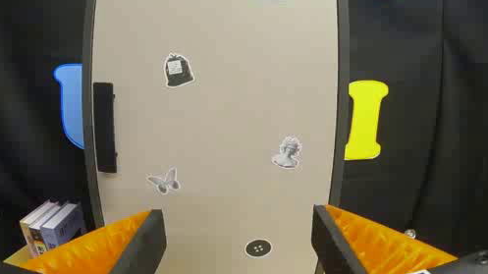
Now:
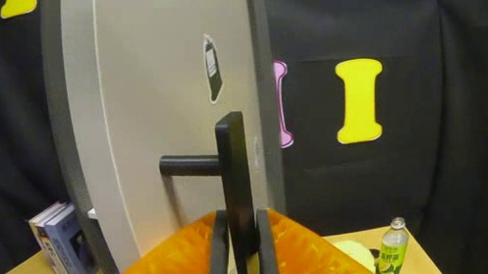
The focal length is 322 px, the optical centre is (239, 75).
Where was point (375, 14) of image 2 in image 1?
[387, 39]
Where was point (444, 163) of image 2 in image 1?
[429, 181]
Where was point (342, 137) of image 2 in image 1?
[347, 154]
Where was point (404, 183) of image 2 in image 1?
[391, 196]
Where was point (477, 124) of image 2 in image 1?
[465, 147]
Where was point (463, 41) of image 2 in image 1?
[461, 72]
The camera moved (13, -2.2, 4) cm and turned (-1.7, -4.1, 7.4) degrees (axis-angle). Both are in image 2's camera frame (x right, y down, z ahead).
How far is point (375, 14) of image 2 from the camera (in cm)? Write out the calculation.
In image 1: (387, 39)
Lens distortion: too large to triangulate
Estimated depth ≈ 97.4 cm
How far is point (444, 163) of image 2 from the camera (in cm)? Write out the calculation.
In image 1: (429, 181)
Lens distortion: too large to triangulate
Estimated depth ≈ 92.7 cm
